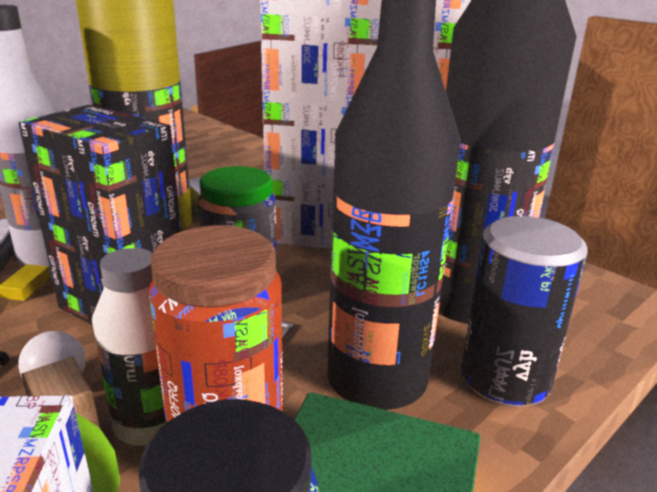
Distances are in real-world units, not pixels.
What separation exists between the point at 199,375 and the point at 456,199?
0.261m

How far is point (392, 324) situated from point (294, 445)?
179 millimetres

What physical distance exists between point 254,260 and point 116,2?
0.353m

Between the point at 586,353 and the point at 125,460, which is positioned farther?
the point at 586,353

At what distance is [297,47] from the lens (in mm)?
541

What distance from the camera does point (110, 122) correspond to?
44.9cm

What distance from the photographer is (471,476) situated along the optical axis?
0.339 meters

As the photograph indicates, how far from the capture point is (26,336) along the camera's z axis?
1.594 feet

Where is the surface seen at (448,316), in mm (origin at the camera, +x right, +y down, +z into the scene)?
(104, 61, 523)

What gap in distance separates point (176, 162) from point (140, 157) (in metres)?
0.195

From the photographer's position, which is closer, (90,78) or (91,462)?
(91,462)

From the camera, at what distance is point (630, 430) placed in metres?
1.503

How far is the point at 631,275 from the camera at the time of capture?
1.597 m

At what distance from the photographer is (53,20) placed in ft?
10.359

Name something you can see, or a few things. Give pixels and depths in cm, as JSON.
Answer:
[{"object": "jar", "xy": [217, 318], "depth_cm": 28.9}, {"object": "bottle", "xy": [129, 346], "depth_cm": 35.2}]

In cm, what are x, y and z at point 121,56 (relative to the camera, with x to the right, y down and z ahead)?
(-18.9, -17.3, 55.3)

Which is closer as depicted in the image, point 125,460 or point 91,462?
point 91,462

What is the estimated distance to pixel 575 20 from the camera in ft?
8.080
